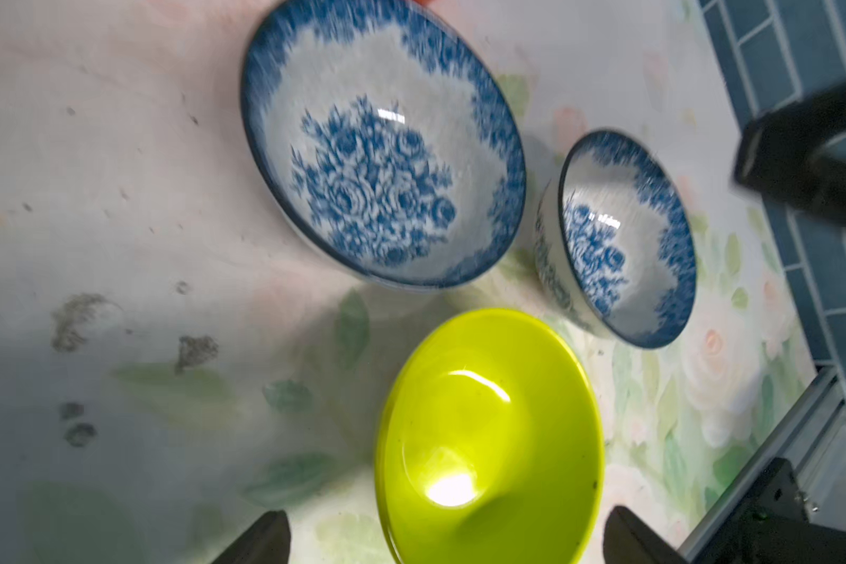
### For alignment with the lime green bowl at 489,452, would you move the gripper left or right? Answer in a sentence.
From the hand's current position, the lime green bowl at 489,452 is to the right.

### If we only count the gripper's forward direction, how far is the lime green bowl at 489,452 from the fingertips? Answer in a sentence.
The gripper's remaining advance to be level with the lime green bowl at 489,452 is 72 mm.

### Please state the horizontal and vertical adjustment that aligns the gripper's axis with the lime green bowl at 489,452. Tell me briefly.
Go 23 mm right and 57 mm down.

